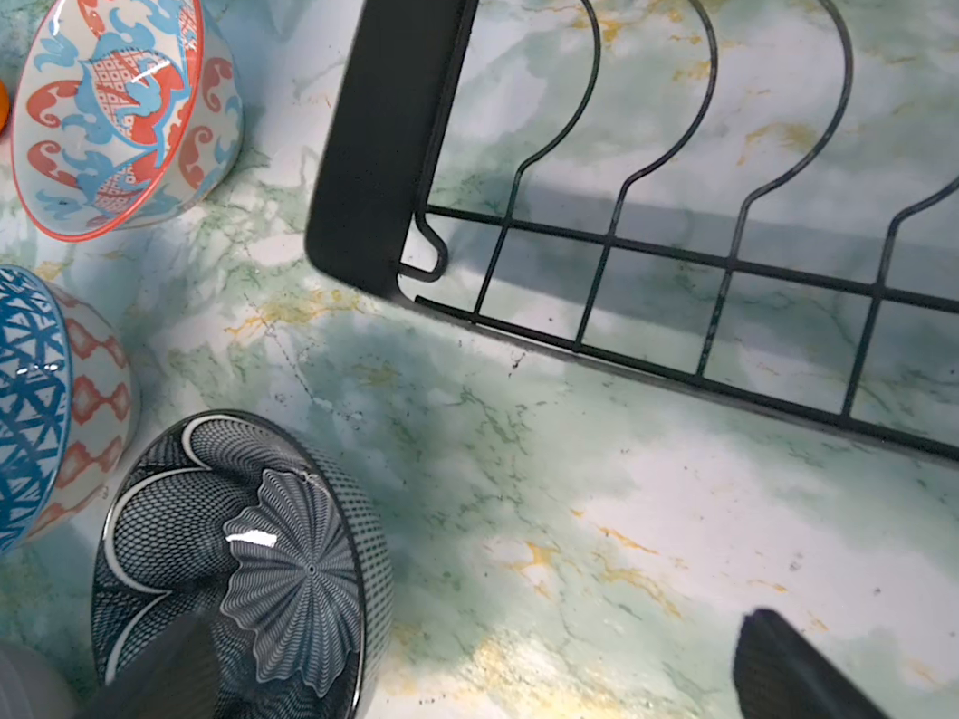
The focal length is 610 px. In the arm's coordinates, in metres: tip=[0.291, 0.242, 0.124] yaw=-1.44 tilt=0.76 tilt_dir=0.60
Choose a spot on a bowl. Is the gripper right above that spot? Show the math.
Bowl: at (125, 102)
Spot straight below the gripper: (600, 538)
Error right in the image ≈ -0.230 m
Error up in the image ≈ 0.184 m
Image right, in the arm's axes = (cos(yaw), sin(yaw)) = (cos(-1.44), sin(-1.44)) = (0.130, -0.991)
Image up, in the arm's axes = (-sin(yaw), cos(yaw)) = (0.991, 0.130)
Move = error right × image right + error up × image up = -0.230 × (0.130, -0.991) + 0.184 × (0.991, 0.130) = (0.152, 0.252) m
New position = tip + move = (0.291, 0.242) + (0.152, 0.252) = (0.443, 0.494) m
Length of the move = √(0.152² + 0.252²) = 0.294 m
Lined up (within 0.02 m)? 0.294 ≥ 0.02, so no
